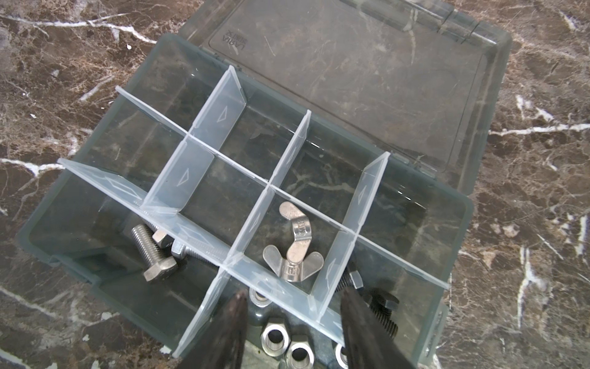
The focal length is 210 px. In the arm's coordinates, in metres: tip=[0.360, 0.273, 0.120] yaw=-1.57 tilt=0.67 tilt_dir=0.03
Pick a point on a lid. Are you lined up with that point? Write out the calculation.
Lid: pixel (394, 67)
Where the gripper would land, going straight down: (295, 266)
Error right in the image ≈ 0.114 m
Error up in the image ≈ 0.198 m
Image right, in the arm's axes = (cos(yaw), sin(yaw)) = (cos(-1.57), sin(-1.57)) = (0.001, -1.000)
Image up, in the arm's axes = (-sin(yaw), cos(yaw)) = (1.000, 0.001)
Move = error right × image right + error up × image up = 0.114 × (0.001, -1.000) + 0.198 × (1.000, 0.001) = (0.198, -0.114) m
Target = tip + move = (0.360, 0.273) + (0.198, -0.114) = (0.558, 0.159) m
Distance to move = √(0.198² + (-0.114)²) = 0.228 m
Lined up (within 0.02 m)? 0.228 ≥ 0.02, so no
